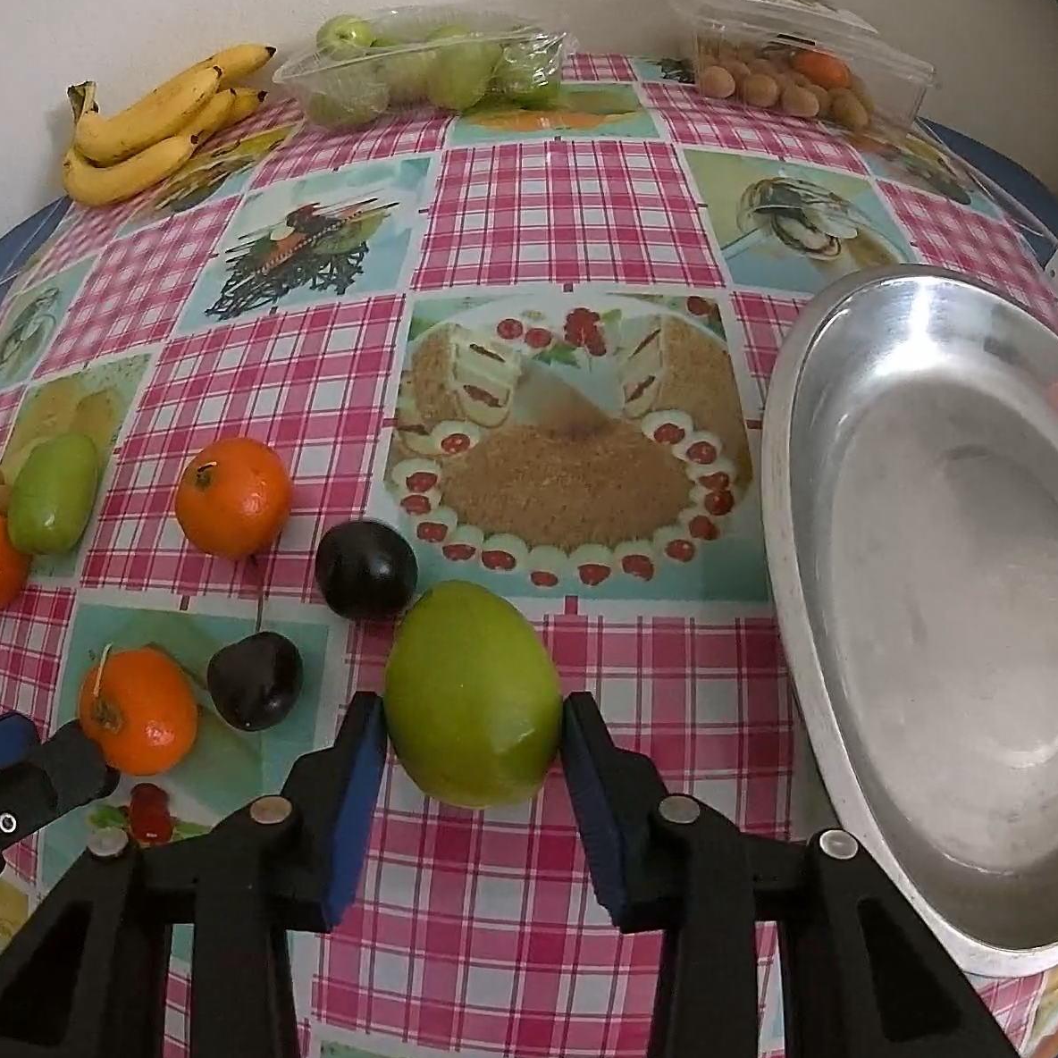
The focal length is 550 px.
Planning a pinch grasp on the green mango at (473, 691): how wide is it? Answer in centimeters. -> 3.7
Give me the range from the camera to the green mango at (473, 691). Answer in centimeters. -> 10.4
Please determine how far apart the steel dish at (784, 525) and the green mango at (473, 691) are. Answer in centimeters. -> 7.6
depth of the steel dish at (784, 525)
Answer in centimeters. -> 10.5
